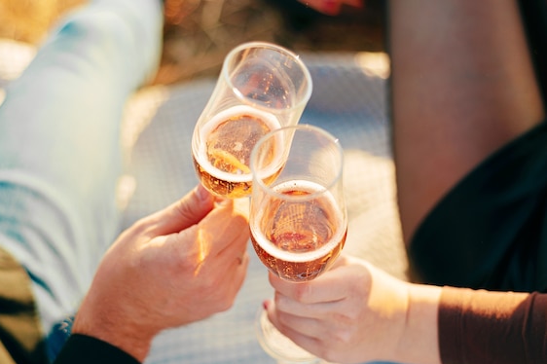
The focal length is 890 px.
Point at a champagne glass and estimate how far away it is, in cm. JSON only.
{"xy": [296, 214], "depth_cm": 59.2}
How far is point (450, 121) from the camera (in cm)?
73.7
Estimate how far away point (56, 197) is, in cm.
71.0
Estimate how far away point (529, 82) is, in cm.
74.4
